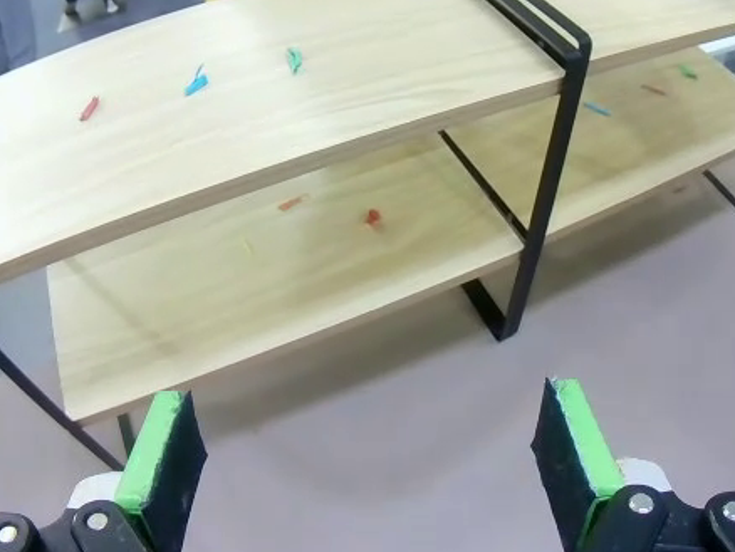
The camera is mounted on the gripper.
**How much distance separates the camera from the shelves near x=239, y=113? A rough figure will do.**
0.35 meters from the camera.

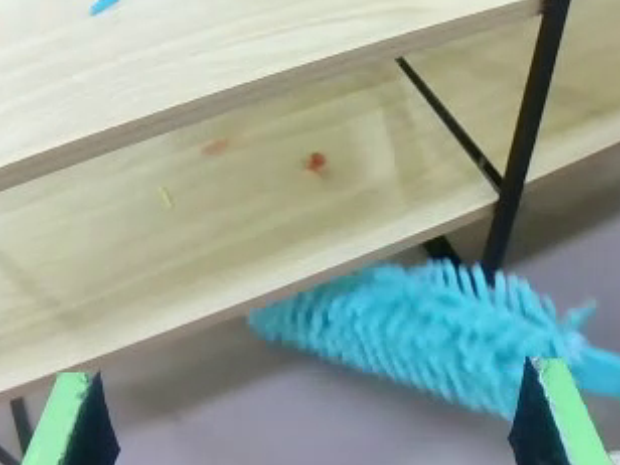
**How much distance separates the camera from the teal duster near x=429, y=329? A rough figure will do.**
0.49 meters from the camera.

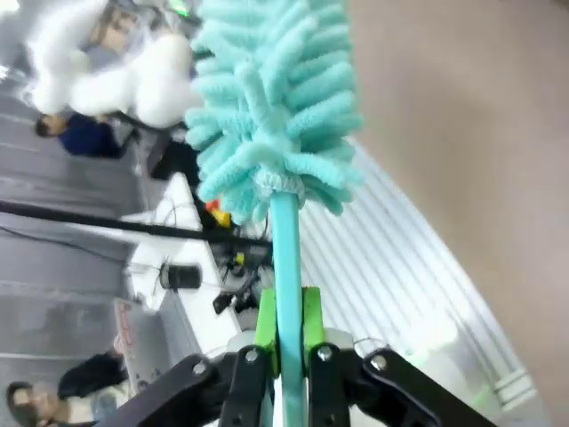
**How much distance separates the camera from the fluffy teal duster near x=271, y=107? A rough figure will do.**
0.11 meters from the camera.

